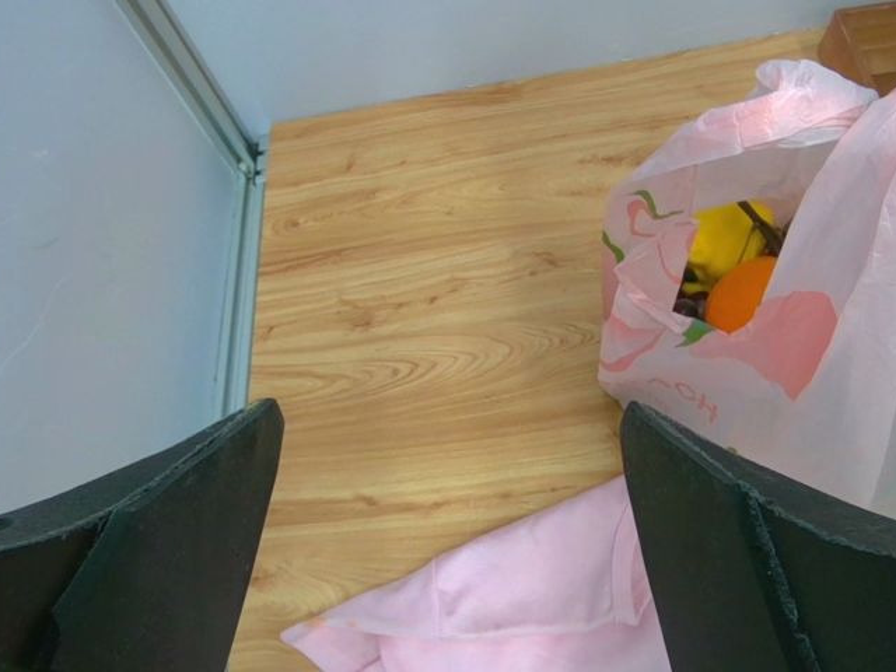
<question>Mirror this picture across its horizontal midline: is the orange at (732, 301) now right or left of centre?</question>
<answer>Right.</answer>
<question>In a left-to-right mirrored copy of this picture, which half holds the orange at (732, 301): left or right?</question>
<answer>Left.</answer>
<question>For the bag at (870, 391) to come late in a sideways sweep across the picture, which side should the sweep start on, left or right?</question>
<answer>Left.</answer>
